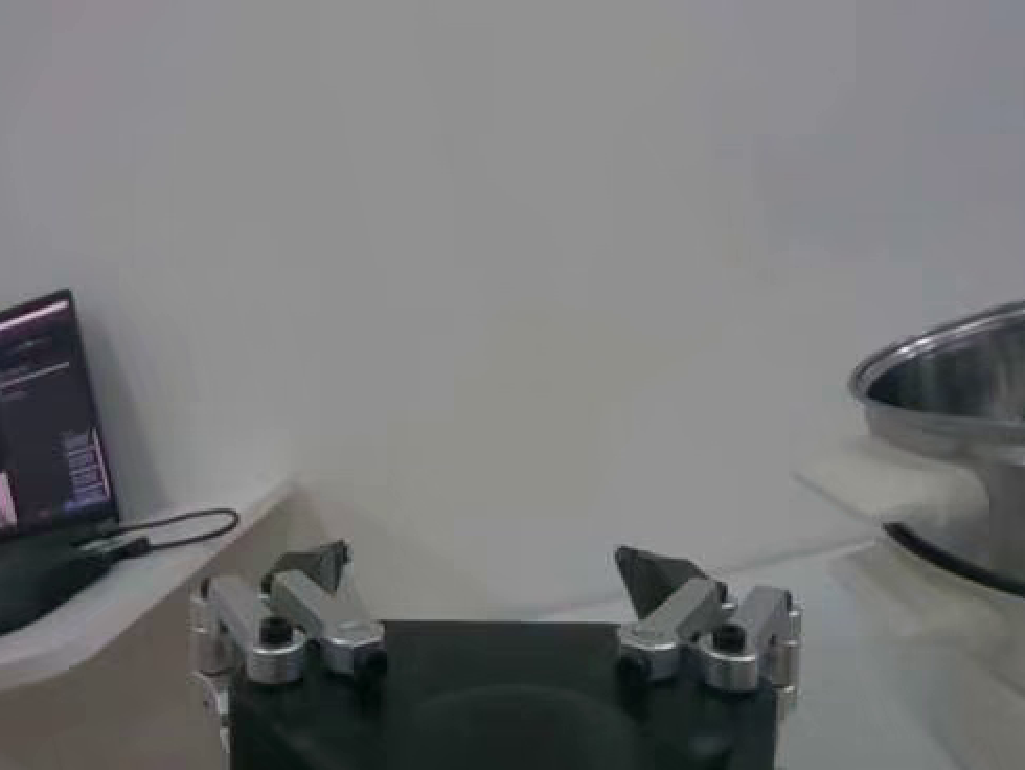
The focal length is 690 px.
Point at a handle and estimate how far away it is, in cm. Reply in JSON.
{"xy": [883, 482], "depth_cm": 30.5}
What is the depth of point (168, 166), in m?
0.723
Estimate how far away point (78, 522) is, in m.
0.729
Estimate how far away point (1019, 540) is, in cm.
27.0
